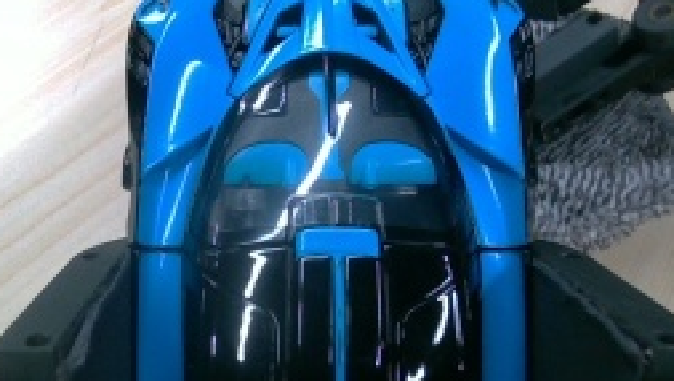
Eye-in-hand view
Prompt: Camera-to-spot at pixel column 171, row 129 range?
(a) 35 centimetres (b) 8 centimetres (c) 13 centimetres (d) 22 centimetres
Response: (b) 8 centimetres

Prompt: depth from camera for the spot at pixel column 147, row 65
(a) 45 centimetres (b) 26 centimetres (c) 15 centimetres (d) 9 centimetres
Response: (d) 9 centimetres

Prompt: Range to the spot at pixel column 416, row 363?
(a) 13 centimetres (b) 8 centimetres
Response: (b) 8 centimetres

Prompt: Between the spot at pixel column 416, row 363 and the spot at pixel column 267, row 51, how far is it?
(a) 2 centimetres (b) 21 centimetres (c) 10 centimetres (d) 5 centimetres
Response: (d) 5 centimetres

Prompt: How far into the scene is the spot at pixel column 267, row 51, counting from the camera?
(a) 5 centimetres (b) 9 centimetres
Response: (b) 9 centimetres

